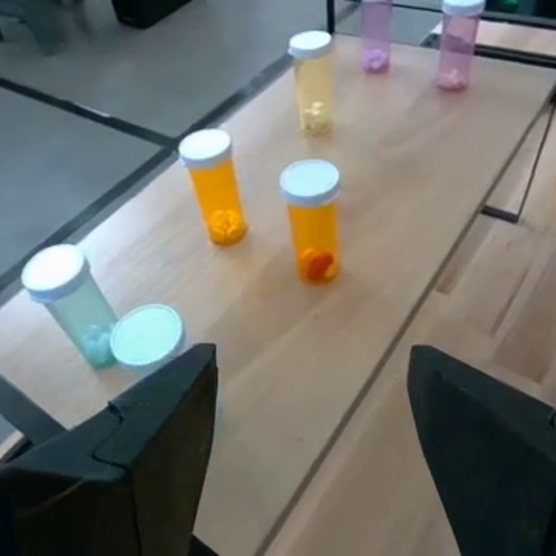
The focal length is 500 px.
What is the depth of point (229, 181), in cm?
26.1
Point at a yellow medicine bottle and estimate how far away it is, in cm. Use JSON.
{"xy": [206, 145], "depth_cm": 24.9}
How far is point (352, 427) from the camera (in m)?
0.36
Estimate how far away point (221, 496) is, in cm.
19.6
